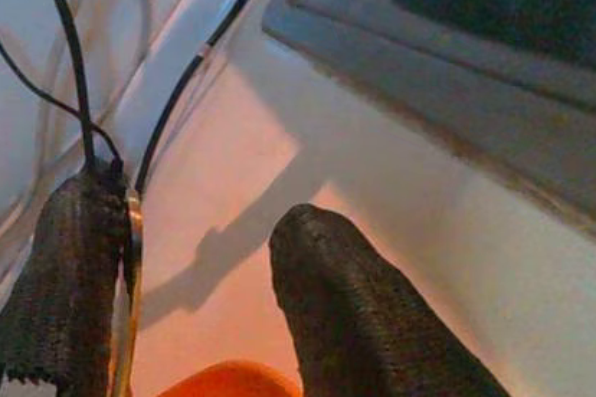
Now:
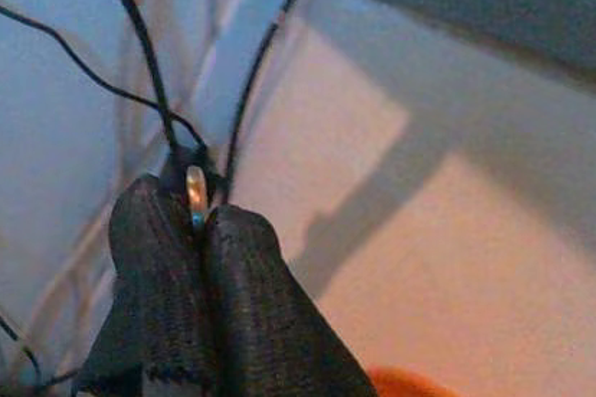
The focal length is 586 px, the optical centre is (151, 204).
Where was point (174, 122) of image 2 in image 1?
[95, 134]
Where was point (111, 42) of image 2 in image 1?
[44, 47]
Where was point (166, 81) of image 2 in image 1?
[91, 93]
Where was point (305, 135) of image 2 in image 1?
[212, 159]
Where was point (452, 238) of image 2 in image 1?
hidden
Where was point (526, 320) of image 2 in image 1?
hidden
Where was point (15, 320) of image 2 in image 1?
out of view
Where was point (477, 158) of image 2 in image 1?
[345, 190]
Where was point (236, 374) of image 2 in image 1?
on the gripper
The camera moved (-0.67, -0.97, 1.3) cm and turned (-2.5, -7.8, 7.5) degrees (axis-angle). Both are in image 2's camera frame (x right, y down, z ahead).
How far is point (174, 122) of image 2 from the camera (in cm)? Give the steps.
Same point in image 1: (95, 134)
Lens distortion: small
Without the rotation = (95, 134) rotated by (2.5, 7.8, -7.5) degrees = (164, 111)
Shift in y = 111 - 122 = -11 px
Pixels from centre = 111 - 204 = -93 px
Depth = (focal length * move down - pixels from centre * move ahead) / shift = (586 * (-0.97) - (-93) * 1.3) / (-11) = (-568.42 - (-120.9)) / (-11) = -447.52 / (-11) = 40.7 cm
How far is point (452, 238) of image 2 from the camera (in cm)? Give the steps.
Same point in image 1: hidden, so can't triangulate
Estimated depth: about 16.9 cm
